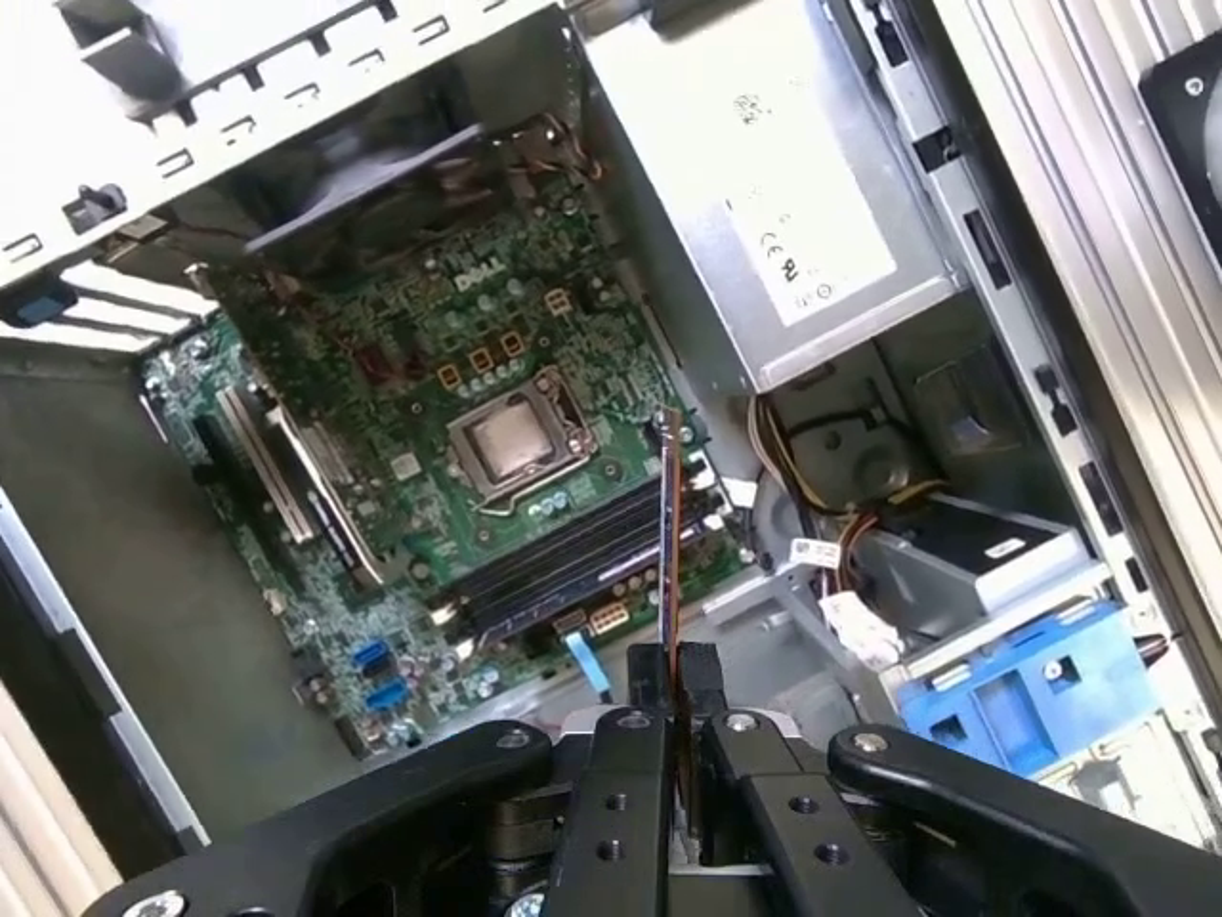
* **width of the processor socket in scene:** 2.7in.
* **depth reading for the processor socket:** 15.4in.
* **the green motherboard camera range:** 15.2in.
